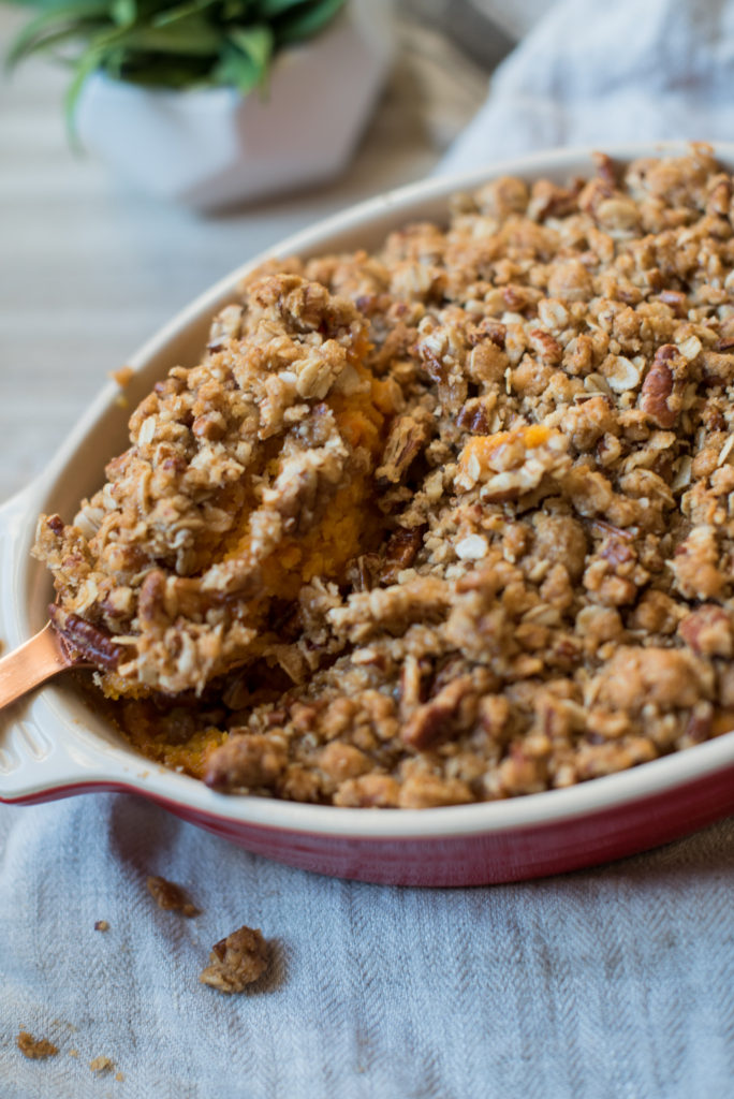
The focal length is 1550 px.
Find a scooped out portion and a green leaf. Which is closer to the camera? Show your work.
Scooped out portion: pixel (225, 495), depth ~ 36.1 cm
Green leaf: pixel (77, 86), depth ~ 52.7 cm
Depths: 36.1 < 52.7
Closer to the camera: scooped out portion
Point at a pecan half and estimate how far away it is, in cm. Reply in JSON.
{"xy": [87, 639], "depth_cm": 35.8}
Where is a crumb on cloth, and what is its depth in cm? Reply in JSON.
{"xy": [236, 961], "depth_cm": 36.9}
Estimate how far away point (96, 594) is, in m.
0.359
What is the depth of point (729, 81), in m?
0.476
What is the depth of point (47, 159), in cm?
61.8
